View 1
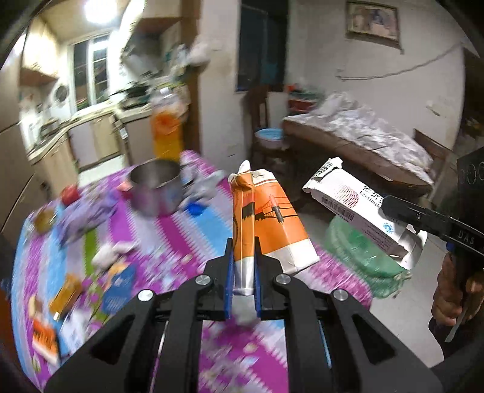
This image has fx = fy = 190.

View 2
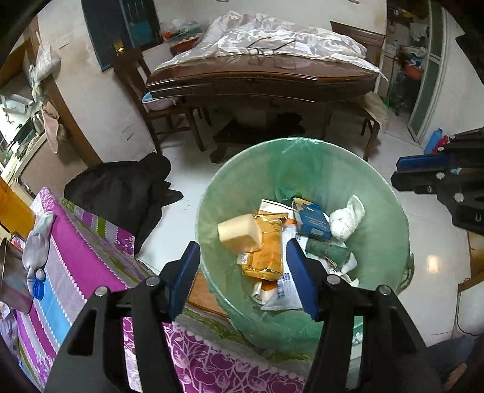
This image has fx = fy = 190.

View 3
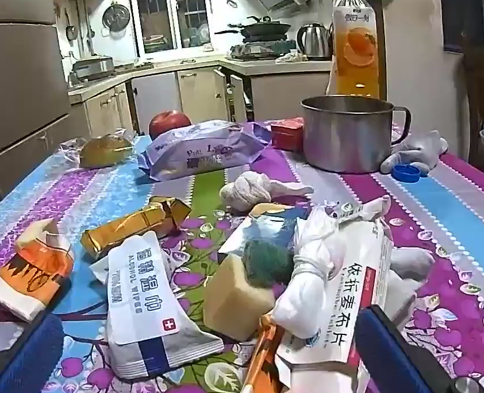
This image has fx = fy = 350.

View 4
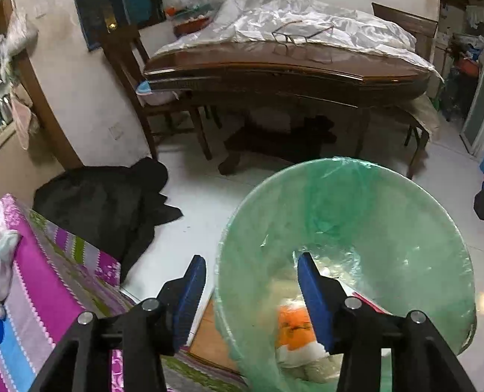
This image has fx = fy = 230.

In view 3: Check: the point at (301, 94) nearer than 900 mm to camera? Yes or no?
no

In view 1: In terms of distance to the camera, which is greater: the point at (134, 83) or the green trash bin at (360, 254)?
The point at (134, 83), I'd say.

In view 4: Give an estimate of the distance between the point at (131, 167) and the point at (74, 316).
About 1419 mm, straight-line.

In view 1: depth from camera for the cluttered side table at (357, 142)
Roughly 863 mm.

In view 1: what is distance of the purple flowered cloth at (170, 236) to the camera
The camera is 356 mm from the purple flowered cloth at (170, 236).

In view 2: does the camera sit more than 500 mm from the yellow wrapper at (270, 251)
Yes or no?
no

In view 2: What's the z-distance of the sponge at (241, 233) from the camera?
The camera is 219 mm from the sponge at (241, 233).

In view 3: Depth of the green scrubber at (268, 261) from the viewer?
About 226 mm.

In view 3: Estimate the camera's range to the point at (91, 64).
The point at (91, 64) sits about 2704 mm away.

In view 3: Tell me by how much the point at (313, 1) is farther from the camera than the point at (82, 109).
Approximately 426 mm.

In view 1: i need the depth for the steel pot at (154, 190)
Approximately 358 mm.

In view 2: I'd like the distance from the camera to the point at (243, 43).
Close to 597 mm.

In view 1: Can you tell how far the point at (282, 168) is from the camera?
Depth: 1995 mm.

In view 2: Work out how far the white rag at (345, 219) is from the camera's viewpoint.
Roughly 240 mm.

